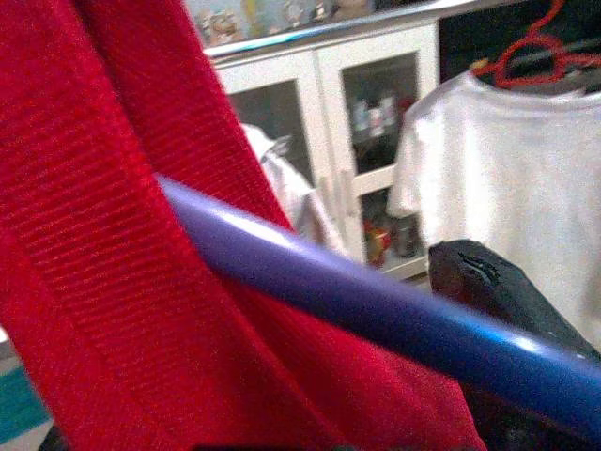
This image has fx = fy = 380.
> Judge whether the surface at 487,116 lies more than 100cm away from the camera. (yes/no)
no
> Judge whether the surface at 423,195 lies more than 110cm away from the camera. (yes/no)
no
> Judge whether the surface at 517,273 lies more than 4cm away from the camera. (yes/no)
yes
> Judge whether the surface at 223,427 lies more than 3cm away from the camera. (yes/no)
yes
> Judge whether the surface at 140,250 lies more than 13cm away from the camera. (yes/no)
no
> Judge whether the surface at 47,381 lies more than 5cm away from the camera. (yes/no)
yes
